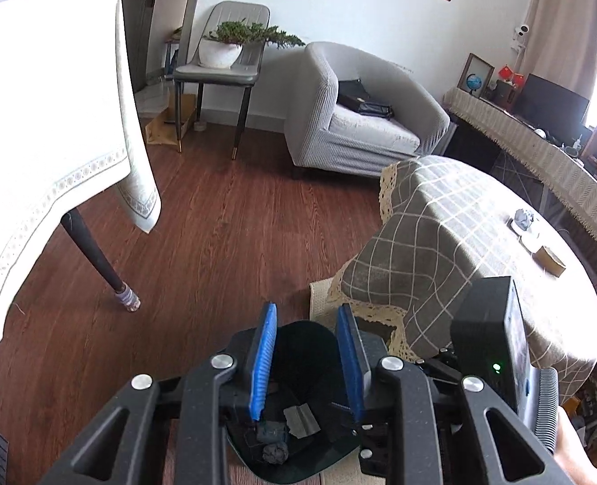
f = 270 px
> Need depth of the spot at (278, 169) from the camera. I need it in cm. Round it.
Depth: 133 centimeters.
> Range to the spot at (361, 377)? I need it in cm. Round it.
I'd say 8 centimeters.
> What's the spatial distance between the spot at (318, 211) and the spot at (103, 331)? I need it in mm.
Around 913 millimeters, point to point.
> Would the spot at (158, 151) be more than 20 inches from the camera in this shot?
Yes.
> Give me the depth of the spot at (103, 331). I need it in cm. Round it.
I'd estimate 56 centimeters.
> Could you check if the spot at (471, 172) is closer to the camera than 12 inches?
No.
